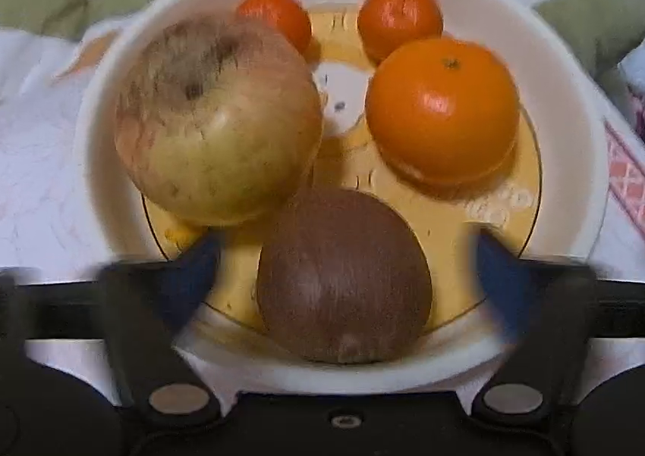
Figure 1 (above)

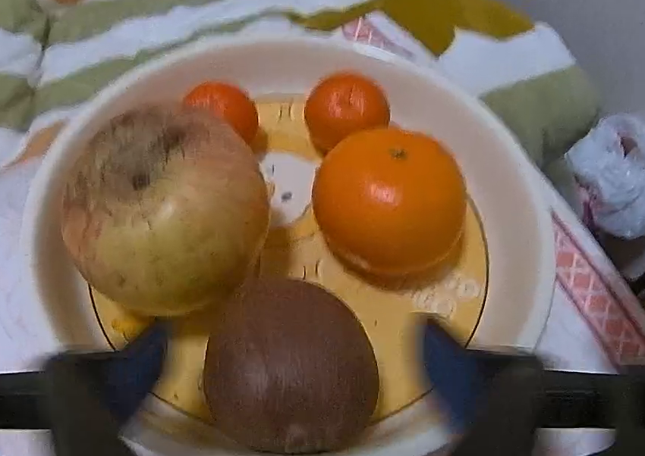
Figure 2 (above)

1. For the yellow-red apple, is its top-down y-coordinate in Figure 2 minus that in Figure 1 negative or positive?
Positive.
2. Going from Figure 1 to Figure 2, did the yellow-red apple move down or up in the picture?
Down.
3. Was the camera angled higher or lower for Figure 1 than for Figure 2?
Lower.
